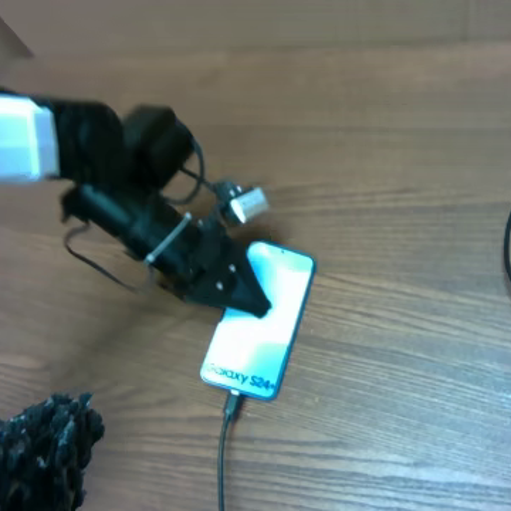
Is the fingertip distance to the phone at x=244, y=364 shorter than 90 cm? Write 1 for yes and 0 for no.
1
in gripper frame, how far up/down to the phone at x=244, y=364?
down: 21.9 cm
